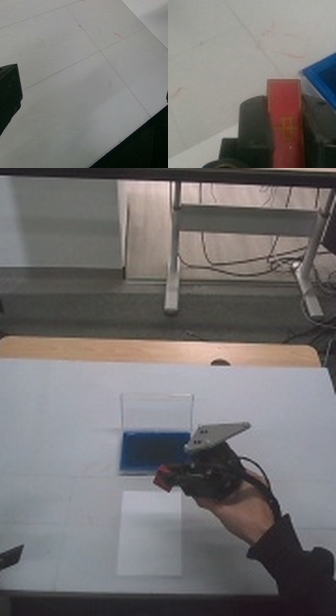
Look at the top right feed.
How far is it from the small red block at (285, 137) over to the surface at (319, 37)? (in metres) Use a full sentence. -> The small red block at (285, 137) and the surface at (319, 37) are 0.193 m apart.
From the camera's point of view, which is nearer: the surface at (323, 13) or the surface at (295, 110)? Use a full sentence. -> The nearer to the camera, of the surface at (323, 13) and the surface at (295, 110), is the surface at (295, 110).
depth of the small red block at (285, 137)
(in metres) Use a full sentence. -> From the viewpoint of this photo, the small red block at (285, 137) is 0.091 m away.
